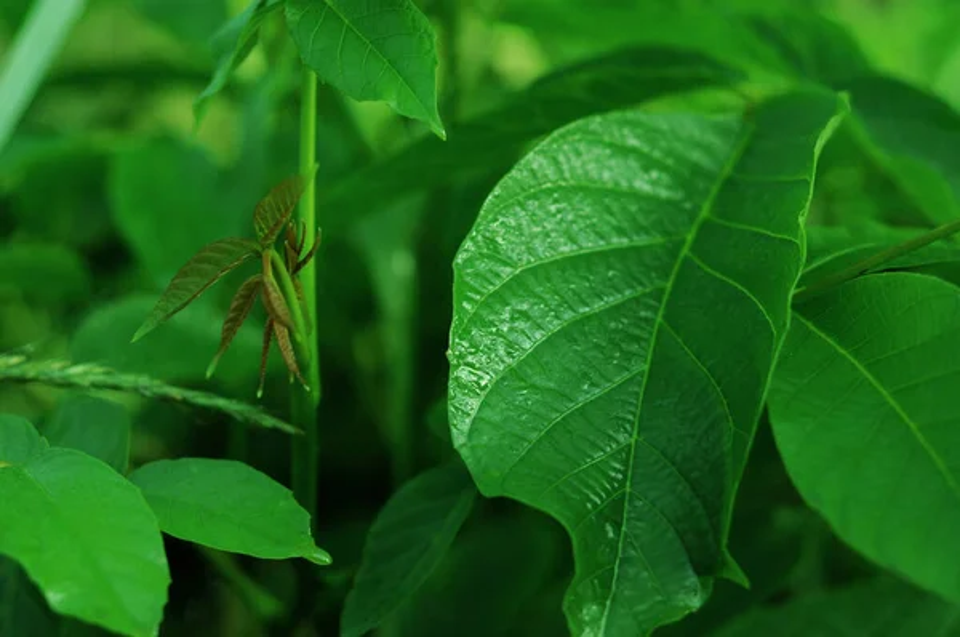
> Tell me how long the narrow leaf at x=228, y=508 is, end to end. A rough figure will do.
Roughly 41 mm.
> how big is the brown leaflet at x=197, y=277 lengthwise
A rough figure will do.
Roughly 30 mm.
